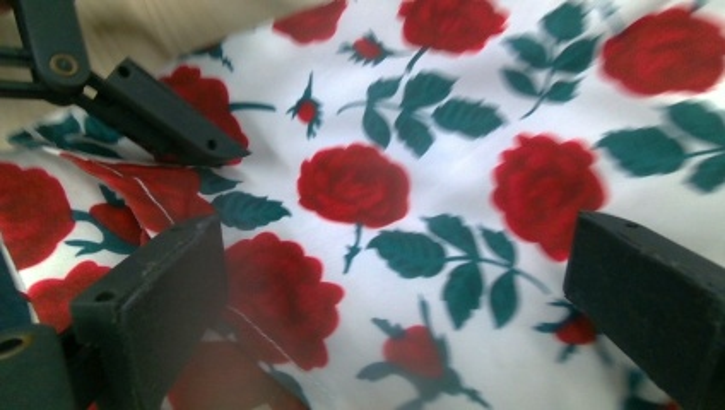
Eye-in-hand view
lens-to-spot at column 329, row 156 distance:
5 inches
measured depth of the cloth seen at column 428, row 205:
5 inches
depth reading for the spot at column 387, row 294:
4 inches
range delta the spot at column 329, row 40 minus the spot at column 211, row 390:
2 inches
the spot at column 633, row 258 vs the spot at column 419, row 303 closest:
the spot at column 633, row 258
